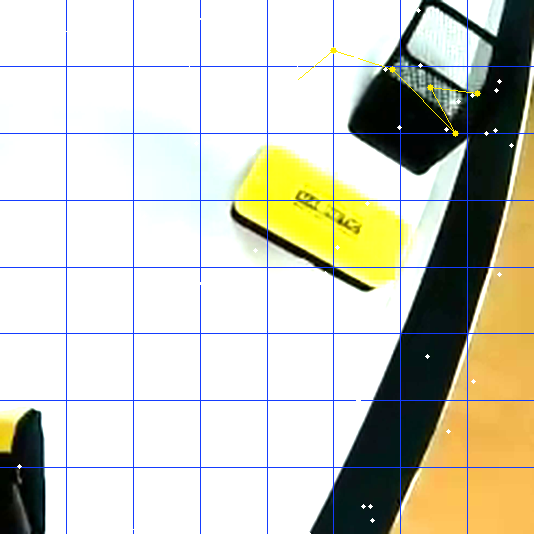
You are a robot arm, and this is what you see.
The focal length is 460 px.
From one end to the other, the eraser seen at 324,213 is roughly 0.112 m.
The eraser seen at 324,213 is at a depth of 0.281 m.
